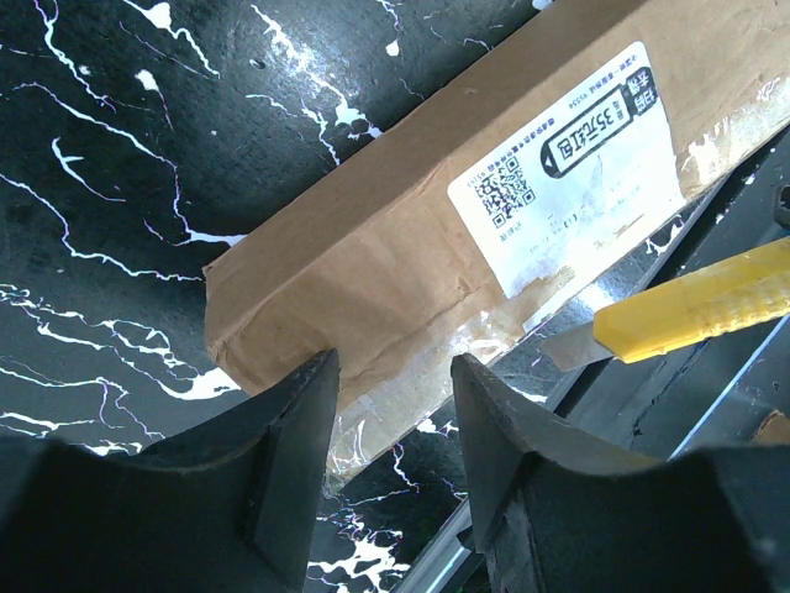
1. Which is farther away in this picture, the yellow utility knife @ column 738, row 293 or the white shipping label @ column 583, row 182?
The white shipping label
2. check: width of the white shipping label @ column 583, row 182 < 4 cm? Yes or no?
No
